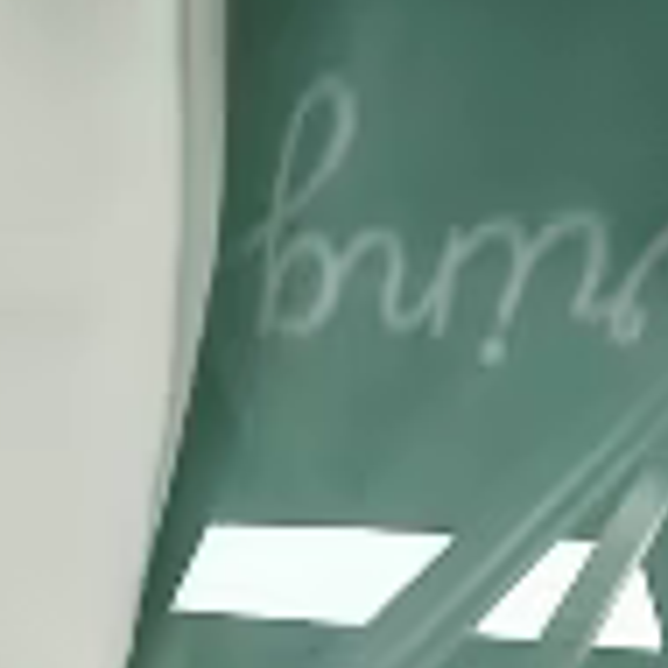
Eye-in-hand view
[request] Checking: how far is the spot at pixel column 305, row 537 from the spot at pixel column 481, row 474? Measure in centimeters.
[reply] Around 3.9cm.
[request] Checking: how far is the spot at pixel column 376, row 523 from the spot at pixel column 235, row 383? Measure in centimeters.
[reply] Around 3.1cm.
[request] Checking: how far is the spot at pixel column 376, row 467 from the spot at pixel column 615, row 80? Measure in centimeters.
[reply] Around 7.6cm.
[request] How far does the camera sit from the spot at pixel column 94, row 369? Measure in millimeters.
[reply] Around 265mm.
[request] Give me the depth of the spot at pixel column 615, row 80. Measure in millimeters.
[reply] Around 196mm.
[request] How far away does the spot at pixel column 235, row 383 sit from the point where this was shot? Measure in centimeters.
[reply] Around 25.4cm.
